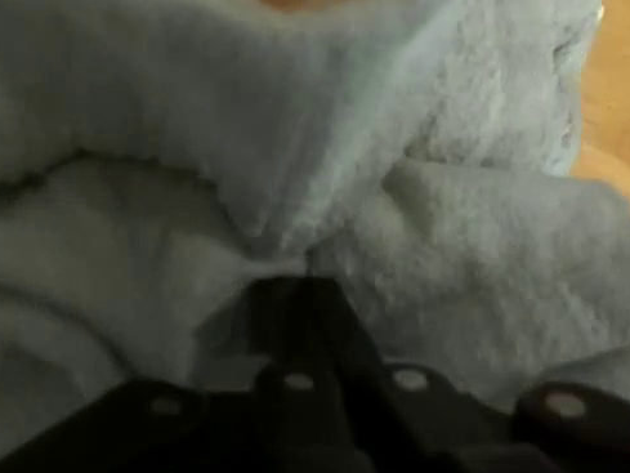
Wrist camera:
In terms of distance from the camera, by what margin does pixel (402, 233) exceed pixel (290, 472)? 3.2 inches.
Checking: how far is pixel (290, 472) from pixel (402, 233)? 3.4 inches.
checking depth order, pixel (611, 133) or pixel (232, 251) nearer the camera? Pixel (232, 251).
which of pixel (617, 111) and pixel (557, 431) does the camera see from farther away Pixel (617, 111).
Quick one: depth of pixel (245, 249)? 7.1 inches.
